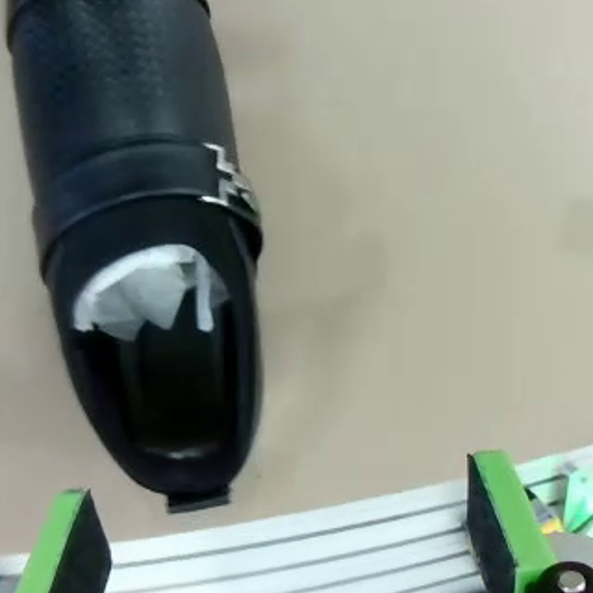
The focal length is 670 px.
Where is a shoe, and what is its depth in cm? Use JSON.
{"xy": [147, 219], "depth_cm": 21.2}
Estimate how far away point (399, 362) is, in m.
0.351
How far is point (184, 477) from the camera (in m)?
0.243
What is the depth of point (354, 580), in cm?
56.6
